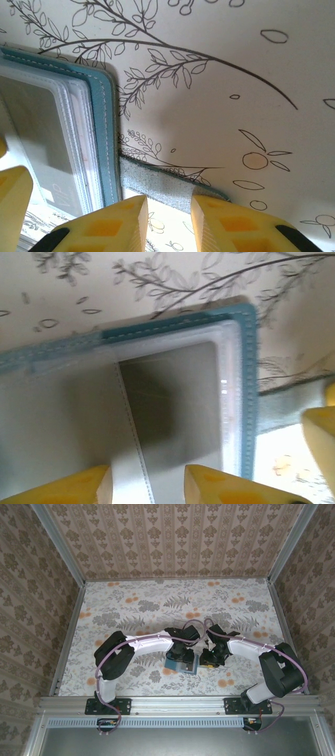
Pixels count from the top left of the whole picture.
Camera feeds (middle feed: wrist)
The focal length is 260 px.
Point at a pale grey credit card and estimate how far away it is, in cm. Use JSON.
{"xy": [177, 399], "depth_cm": 10.2}
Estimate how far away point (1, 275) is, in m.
0.07
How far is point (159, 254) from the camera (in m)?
0.08
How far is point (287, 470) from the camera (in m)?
0.14
